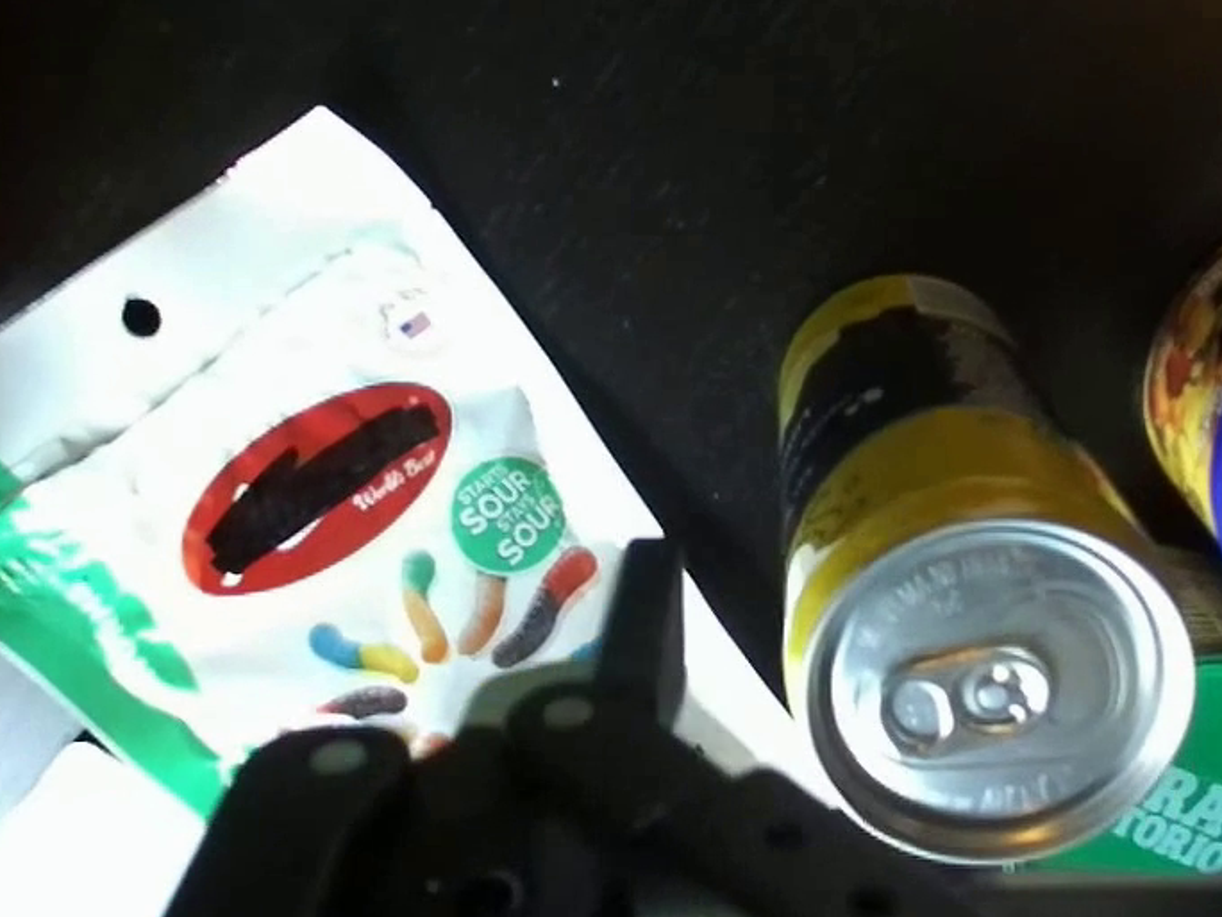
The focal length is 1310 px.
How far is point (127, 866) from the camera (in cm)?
35.3
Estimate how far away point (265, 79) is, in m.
0.290
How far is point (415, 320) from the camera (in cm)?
30.6
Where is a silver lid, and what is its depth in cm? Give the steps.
Position in the image: (999, 685)
Edges: (808, 690), (1192, 690)
Apparent size = 1192 - 808 = 384 px
Real size ≈ 5.5 cm
Depth = focal length × real size / apparent size = 1310 × 5.5 / 384 = 18.8 cm
